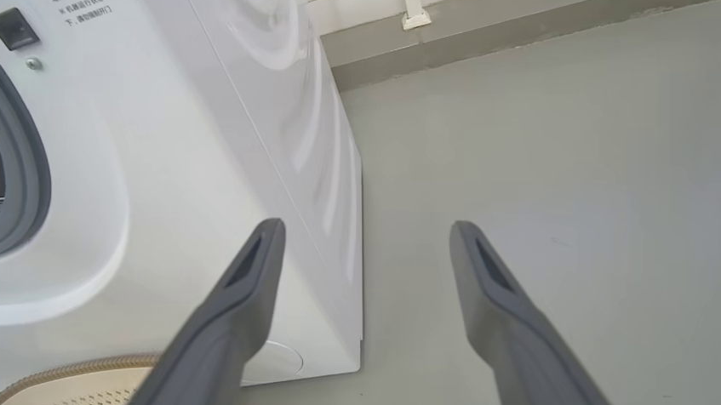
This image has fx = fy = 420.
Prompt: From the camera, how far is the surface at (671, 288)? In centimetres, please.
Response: Looking through the camera, the surface at (671, 288) is about 48.0 cm away.

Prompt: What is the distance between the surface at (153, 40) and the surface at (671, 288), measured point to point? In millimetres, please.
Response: Going straight from the surface at (153, 40) to the surface at (671, 288) covers 558 mm.

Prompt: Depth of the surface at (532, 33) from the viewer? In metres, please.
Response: The surface at (532, 33) is at a depth of 0.956 m.

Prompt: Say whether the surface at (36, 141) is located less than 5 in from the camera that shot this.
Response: Nope

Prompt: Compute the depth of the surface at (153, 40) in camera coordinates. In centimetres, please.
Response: Looking through the camera, the surface at (153, 40) is about 22.6 cm away.

